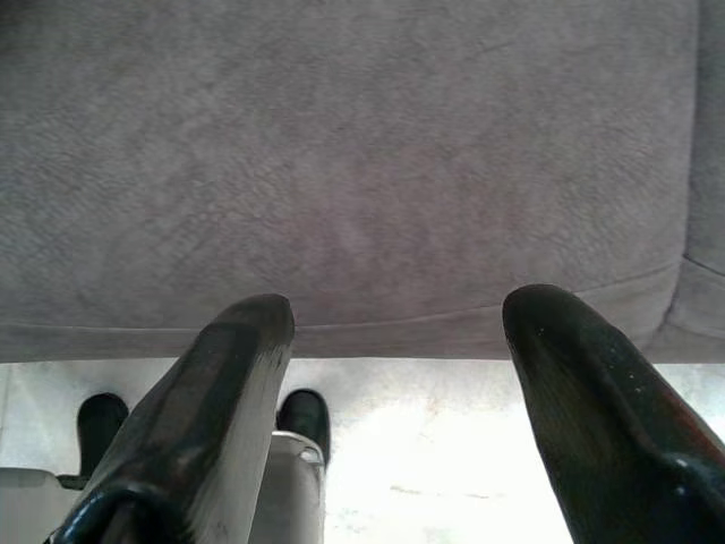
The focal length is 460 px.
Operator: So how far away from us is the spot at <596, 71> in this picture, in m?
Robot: 0.221 meters
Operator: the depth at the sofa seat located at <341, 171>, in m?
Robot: 0.217 meters
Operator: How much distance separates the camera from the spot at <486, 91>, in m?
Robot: 0.215 meters
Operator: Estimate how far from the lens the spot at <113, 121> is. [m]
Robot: 0.209 meters
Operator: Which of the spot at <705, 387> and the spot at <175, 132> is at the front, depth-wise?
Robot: the spot at <175, 132>
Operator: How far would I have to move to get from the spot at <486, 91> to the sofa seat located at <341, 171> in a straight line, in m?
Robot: 0.078 meters
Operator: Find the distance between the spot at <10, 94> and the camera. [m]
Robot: 0.209 meters
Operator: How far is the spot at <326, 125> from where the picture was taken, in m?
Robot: 0.212 meters
